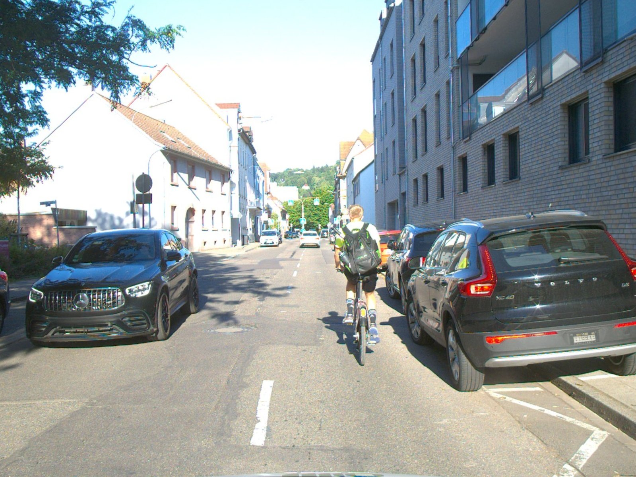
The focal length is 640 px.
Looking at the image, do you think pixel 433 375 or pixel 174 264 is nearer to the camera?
pixel 433 375

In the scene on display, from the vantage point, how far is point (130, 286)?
29.8ft

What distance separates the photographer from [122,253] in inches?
451

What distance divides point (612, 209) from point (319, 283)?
880cm

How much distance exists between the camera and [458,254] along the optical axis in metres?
7.00

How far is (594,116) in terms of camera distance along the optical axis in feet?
39.6

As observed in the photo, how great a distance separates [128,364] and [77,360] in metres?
0.98

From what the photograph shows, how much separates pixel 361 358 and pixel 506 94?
11.8 m

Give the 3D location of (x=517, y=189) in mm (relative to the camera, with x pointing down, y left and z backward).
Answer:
(-1204, -5103, -16558)

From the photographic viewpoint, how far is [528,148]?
51.5 feet

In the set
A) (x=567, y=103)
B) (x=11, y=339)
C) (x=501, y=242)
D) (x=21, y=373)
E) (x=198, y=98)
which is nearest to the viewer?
(x=501, y=242)

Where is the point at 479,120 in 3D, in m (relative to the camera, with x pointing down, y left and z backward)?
(-3.61, -5.14, -20.67)

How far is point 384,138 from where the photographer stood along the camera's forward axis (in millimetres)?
44225

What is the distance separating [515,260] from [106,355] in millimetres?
5270

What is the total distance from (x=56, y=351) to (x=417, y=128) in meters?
24.5

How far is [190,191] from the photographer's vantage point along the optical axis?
155ft

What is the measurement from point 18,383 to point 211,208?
46.0 metres

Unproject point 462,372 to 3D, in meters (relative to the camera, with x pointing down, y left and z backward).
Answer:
(1.30, -1.47, -6.59)

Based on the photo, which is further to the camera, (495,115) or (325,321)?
(495,115)

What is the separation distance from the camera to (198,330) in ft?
32.9

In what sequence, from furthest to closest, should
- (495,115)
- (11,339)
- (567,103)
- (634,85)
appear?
(495,115)
(567,103)
(634,85)
(11,339)

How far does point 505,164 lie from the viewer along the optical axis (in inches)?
694

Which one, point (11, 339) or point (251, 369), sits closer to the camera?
point (251, 369)
